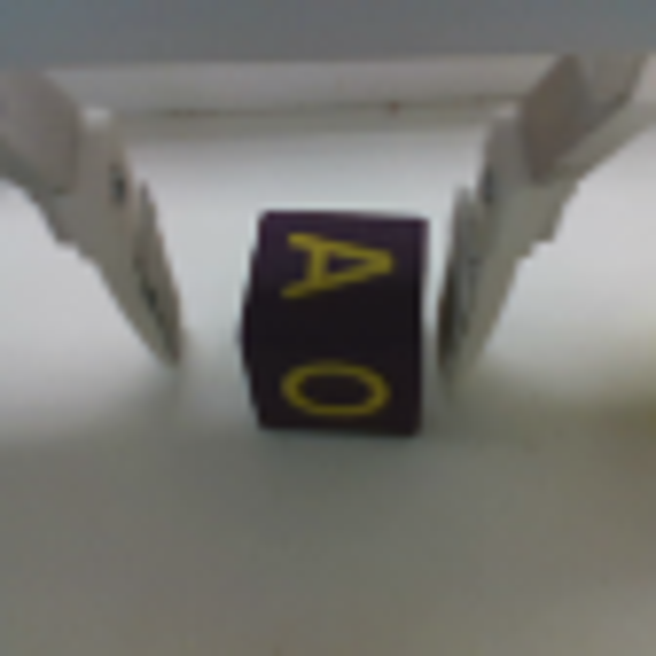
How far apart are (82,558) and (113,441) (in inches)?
1.03

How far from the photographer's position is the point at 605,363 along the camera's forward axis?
0.611 ft

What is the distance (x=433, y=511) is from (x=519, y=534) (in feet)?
0.056

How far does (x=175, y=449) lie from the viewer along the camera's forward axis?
176 millimetres

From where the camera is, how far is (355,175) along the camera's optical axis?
22.7 centimetres

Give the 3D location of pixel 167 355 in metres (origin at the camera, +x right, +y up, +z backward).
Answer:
(-0.038, -0.006, -0.184)

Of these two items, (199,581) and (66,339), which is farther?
(66,339)

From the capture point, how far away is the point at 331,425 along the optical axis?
17.5 cm

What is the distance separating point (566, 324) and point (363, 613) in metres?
0.083

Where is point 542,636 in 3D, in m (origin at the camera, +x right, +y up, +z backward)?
(0.037, -0.056, -0.150)

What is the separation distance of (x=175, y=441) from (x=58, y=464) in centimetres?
2.5

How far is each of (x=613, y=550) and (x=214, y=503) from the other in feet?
0.258

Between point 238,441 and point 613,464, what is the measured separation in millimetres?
78

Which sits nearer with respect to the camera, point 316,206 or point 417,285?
point 417,285

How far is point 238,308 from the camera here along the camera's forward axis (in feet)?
0.657

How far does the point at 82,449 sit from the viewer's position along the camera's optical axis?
177mm

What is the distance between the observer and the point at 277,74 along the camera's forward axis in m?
0.231

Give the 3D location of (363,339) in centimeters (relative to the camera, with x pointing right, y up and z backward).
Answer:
(0.5, -0.2, -15.7)

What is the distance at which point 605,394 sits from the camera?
18.1cm

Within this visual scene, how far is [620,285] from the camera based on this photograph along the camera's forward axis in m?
0.200

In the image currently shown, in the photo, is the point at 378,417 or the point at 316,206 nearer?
the point at 378,417
